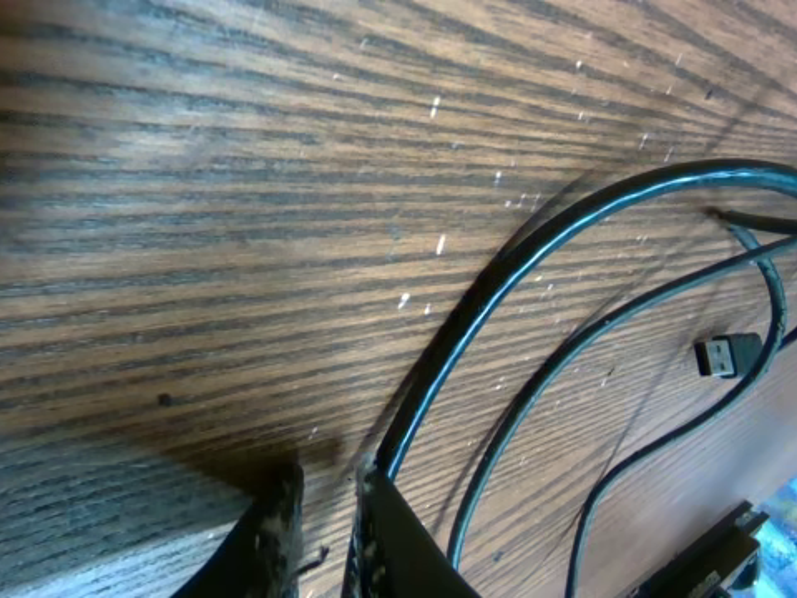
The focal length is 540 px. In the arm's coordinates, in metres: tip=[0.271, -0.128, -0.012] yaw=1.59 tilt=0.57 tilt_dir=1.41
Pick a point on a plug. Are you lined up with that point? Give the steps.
Plug: pixel (724, 354)
Going straight down, the gripper lands at: (316, 474)
Gap right in the image ≈ 0.160 m
Gap up in the image ≈ -0.033 m (measured in the arm's xy plane; from this camera angle, the point appears above the landing spot)
Image right, in the arm's axes = (cos(yaw), sin(yaw)) = (cos(1.59), sin(1.59)) = (-0.019, 1.000)
Image up, in the arm's axes = (-sin(yaw), cos(yaw)) = (-1.000, -0.019)
Move = gap right × image right + gap up × image up = 0.160 × (-0.019, 1.000) + (-0.033) × (-1.000, -0.019) = (0.030, 0.161) m
New position = tip + move = (0.271, -0.128) + (0.030, 0.161) = (0.301, 0.033) m
Length of the move = √(0.030² + 0.161²) = 0.164 m
Lined up (within 0.02 m)? 0.164 ≥ 0.02, so no
